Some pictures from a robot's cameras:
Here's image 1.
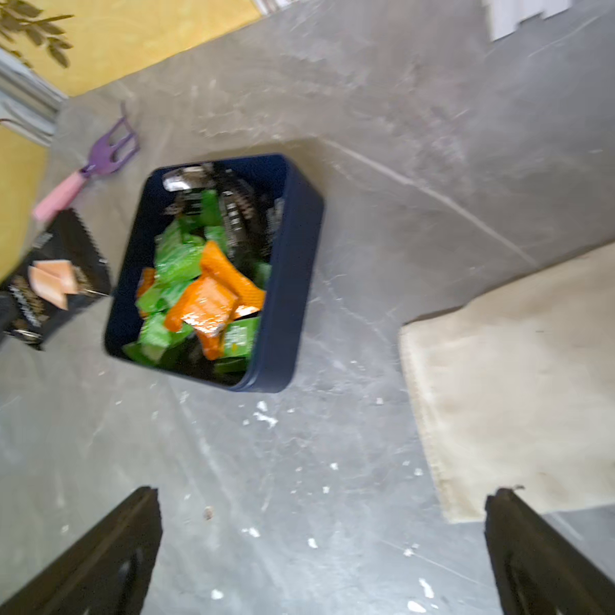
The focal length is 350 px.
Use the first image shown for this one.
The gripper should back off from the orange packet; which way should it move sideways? right
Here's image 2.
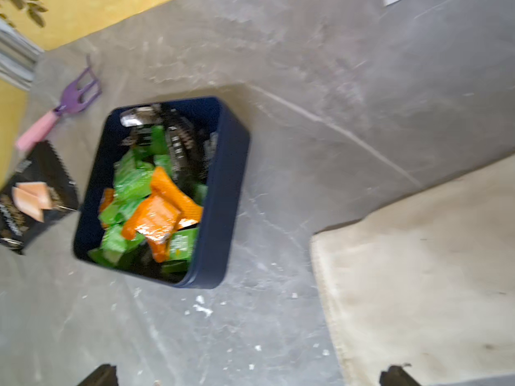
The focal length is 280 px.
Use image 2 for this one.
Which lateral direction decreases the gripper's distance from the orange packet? left
